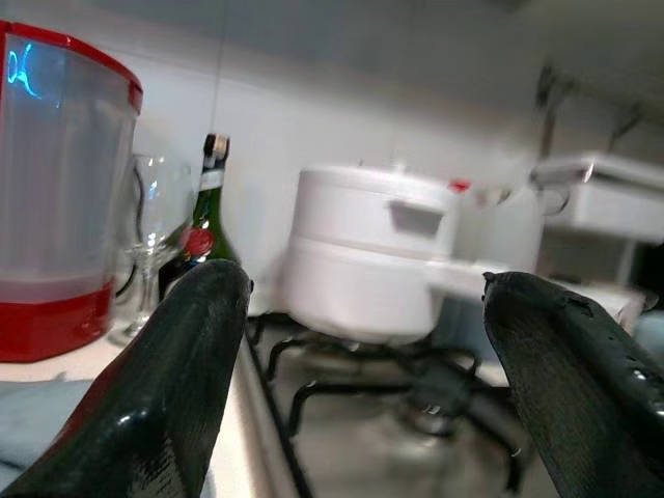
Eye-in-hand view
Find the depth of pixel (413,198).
Roughly 40.8 centimetres from the viewpoint.

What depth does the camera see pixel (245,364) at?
I'd say 41.3 centimetres.

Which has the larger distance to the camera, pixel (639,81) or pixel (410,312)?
Pixel (639,81) sits farther back.

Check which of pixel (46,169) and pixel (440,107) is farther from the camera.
Pixel (440,107) sits farther back.

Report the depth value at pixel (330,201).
Estimated at 43.2 centimetres.

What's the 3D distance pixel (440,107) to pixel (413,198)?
It comes to 40.6 centimetres.

